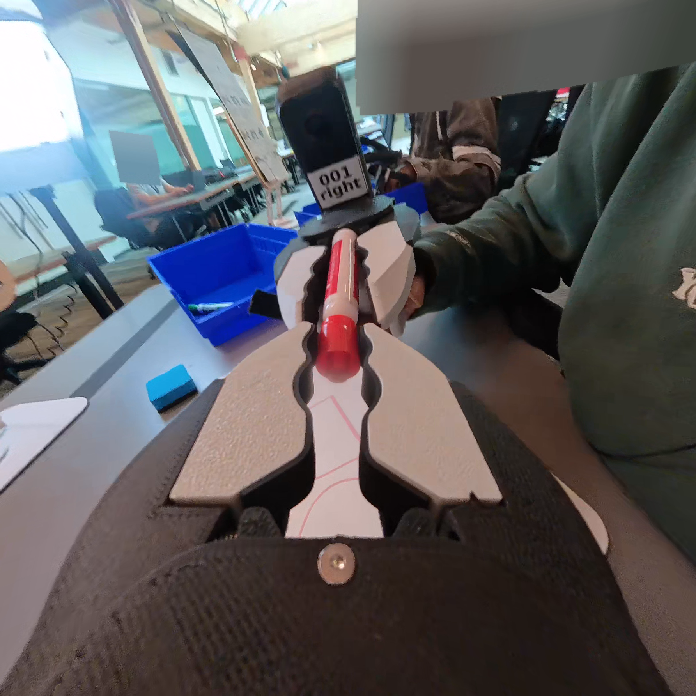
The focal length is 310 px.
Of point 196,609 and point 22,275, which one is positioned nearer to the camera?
point 196,609

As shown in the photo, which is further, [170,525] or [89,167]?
[89,167]

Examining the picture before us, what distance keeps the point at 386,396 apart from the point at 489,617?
5.1 cm

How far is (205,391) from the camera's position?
0.294 ft

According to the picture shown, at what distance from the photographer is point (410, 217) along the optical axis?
0.199 metres

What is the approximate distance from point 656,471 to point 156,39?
7.493 metres

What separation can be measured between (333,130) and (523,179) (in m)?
0.262

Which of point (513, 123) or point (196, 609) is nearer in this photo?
point (196, 609)

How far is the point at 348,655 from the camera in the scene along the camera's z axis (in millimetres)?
41

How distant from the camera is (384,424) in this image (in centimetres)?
8.0

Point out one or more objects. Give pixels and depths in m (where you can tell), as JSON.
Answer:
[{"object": "blue bin", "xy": [224, 274], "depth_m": 0.680}, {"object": "grey counter", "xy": [86, 501]}, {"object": "whiteboard", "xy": [329, 481], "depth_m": 0.243}, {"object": "blue eraser", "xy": [171, 387], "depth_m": 0.365}, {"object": "marker", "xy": [341, 282], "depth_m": 0.153}, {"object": "red cap", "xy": [336, 347], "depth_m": 0.119}]

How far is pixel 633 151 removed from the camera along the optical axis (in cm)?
22.2

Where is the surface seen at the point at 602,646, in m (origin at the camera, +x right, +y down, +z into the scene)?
(0.036, 0.043, 0.046)

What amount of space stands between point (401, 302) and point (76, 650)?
142mm

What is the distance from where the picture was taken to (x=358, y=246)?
18.7 cm

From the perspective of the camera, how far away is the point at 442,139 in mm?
925

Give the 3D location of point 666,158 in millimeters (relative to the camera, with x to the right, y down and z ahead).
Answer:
(186, -111, 190)

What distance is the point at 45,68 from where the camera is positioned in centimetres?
50.1
